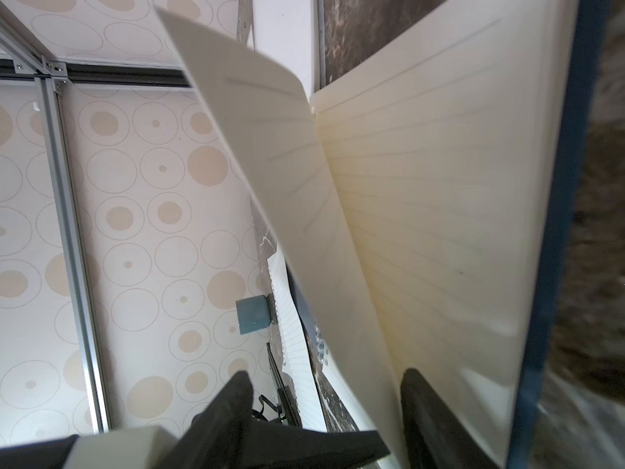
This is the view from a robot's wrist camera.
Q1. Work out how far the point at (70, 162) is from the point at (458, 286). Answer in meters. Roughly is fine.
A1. It's about 0.87 m.

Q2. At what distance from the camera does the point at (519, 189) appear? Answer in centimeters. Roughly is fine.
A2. 7 cm, roughly.

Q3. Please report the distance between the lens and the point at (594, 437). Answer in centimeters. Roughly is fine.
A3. It's 6 cm away.

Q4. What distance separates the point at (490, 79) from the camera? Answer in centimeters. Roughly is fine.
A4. 7 cm, roughly.

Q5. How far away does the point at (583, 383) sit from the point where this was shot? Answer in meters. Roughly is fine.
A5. Approximately 0.06 m.

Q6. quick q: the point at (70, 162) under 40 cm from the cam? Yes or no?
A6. No

